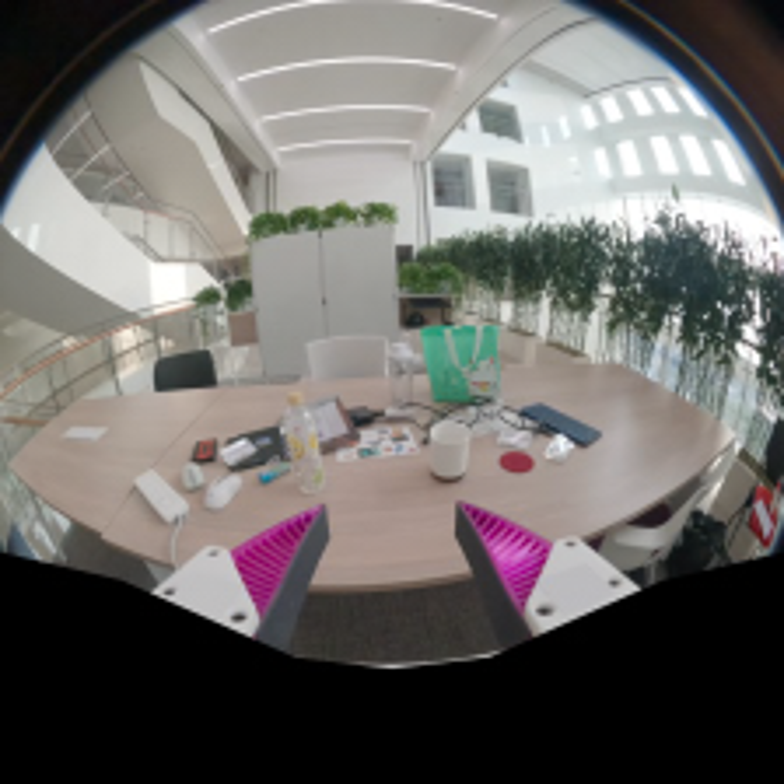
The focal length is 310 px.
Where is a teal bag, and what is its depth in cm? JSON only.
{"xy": [463, 365], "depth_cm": 98.8}
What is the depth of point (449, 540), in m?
0.48
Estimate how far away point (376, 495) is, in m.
0.62
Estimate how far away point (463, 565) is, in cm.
42.7
